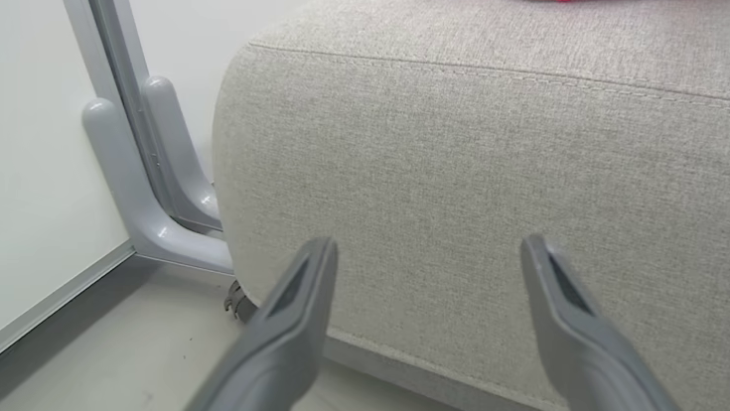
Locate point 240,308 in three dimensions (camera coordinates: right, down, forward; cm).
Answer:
(-13.6, 11.5, 57.0)

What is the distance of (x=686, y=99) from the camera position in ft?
0.689

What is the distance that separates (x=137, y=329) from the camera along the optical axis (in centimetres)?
59.7

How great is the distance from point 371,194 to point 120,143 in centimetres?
38.8

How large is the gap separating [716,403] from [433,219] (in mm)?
192

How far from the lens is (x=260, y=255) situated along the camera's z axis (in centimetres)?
39.8

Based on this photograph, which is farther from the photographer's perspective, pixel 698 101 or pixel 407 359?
pixel 407 359

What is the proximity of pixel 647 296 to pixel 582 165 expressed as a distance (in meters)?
0.079

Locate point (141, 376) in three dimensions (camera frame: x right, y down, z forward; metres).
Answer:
(-0.229, 0.178, 0.536)

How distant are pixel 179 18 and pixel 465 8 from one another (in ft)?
1.449

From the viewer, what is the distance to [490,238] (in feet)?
0.895

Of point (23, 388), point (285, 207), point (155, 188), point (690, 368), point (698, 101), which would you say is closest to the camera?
point (698, 101)

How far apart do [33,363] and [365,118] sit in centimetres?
49.9

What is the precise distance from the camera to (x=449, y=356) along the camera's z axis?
1.116 ft

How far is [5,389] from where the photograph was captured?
54.1 centimetres

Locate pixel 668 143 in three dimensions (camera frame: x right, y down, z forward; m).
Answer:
(0.144, -0.030, 0.211)

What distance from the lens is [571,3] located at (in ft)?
0.908

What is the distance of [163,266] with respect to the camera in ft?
2.262

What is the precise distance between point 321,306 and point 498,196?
18.6 cm

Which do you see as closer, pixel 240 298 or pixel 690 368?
pixel 690 368

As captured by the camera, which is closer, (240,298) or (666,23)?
(666,23)

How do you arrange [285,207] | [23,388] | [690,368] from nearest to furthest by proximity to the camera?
1. [690,368]
2. [285,207]
3. [23,388]

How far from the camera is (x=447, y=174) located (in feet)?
0.896
